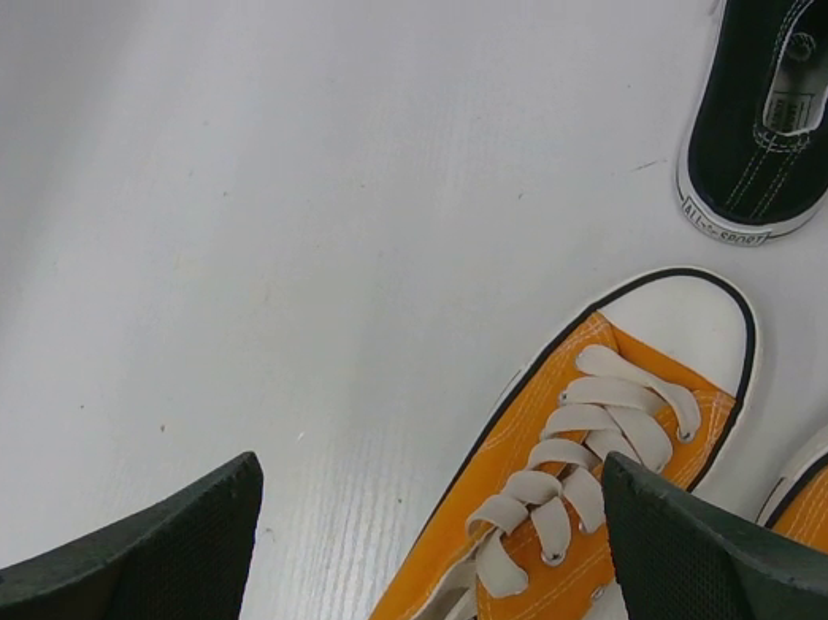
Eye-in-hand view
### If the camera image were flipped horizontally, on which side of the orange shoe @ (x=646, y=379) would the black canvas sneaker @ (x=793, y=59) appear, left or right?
left

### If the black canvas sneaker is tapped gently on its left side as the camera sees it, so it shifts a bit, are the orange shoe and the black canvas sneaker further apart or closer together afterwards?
further apart

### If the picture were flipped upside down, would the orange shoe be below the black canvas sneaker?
no

